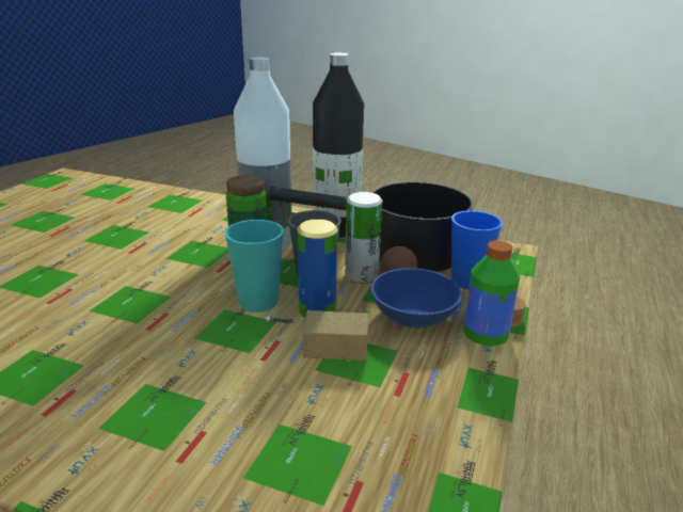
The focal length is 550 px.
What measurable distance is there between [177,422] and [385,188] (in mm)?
553

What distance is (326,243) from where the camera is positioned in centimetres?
71.1

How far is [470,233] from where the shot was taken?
80.0cm

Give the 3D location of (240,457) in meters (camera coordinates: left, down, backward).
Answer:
(0.100, 0.200, -0.552)

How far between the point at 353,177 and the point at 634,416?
4.322 feet

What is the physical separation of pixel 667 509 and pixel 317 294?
4.092ft

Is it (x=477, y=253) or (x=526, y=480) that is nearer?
(x=477, y=253)

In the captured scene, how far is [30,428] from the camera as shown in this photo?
58.1 cm

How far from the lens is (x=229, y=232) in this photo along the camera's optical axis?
766 millimetres

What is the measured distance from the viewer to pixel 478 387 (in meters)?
0.650

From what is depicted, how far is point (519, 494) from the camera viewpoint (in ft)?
4.750

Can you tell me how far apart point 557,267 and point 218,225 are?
6.471 feet

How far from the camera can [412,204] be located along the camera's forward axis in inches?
40.04

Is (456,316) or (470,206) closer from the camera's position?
(456,316)

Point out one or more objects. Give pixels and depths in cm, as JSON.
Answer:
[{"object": "bottle", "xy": [337, 136], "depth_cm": 92.4}, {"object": "cup", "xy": [471, 242], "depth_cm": 80.8}, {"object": "can", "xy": [317, 266], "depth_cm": 72.3}, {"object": "box", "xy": [335, 335], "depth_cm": 67.5}]

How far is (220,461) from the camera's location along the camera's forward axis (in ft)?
1.792

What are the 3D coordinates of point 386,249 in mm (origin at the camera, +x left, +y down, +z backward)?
(-74, -11, -903)

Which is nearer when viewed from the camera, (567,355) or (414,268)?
(414,268)
